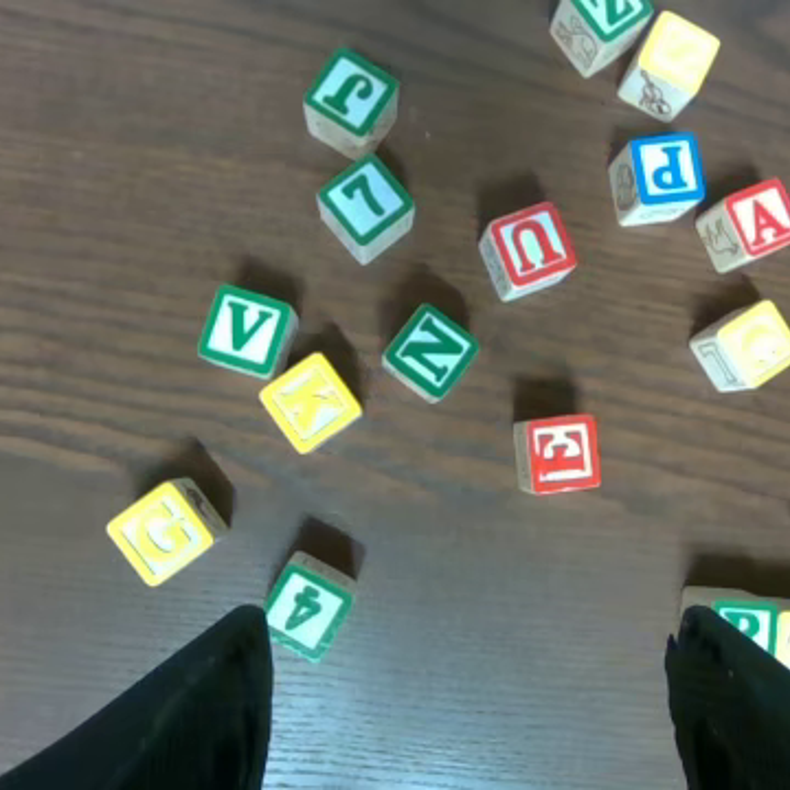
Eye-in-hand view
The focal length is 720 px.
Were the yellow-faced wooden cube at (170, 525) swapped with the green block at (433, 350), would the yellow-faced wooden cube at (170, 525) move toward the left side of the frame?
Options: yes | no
no
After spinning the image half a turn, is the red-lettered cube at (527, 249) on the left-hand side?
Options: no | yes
yes
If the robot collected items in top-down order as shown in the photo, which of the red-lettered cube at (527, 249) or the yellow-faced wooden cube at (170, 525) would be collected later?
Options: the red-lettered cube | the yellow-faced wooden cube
the yellow-faced wooden cube
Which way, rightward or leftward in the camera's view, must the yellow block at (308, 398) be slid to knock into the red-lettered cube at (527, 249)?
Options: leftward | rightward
rightward
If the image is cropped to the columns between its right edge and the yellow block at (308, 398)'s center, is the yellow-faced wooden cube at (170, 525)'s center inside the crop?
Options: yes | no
no
